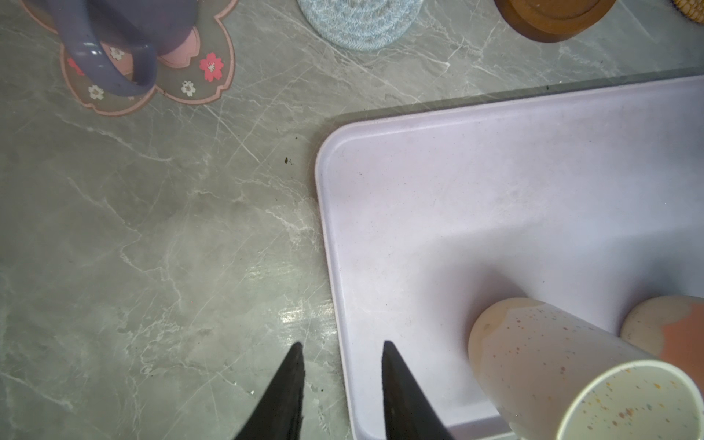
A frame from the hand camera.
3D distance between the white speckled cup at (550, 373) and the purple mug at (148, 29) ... 306mm.
